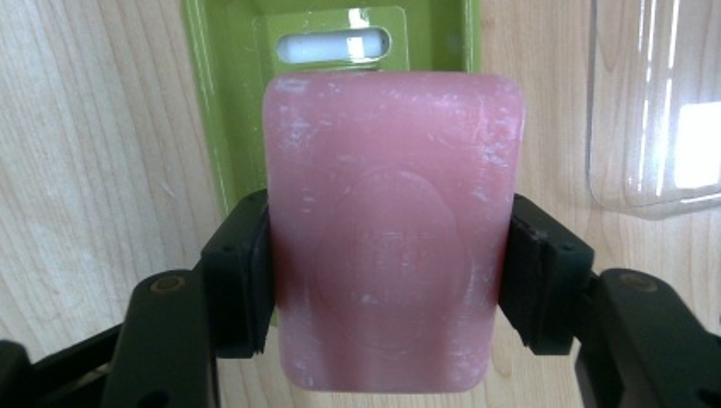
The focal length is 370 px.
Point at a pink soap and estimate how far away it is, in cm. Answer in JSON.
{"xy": [391, 145], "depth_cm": 6.8}
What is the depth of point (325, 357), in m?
0.08
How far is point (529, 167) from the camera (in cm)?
18.1
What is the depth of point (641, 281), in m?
0.07
